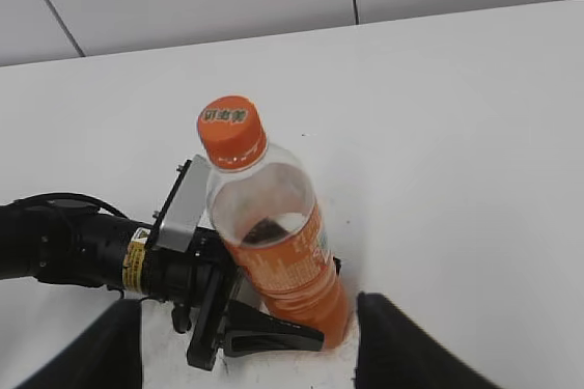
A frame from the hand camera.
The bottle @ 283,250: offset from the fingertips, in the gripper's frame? right: 2.0cm, down: 4.7cm, forward: 13.9cm
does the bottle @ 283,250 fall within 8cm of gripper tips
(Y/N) N
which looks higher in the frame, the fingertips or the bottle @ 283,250 the bottle @ 283,250
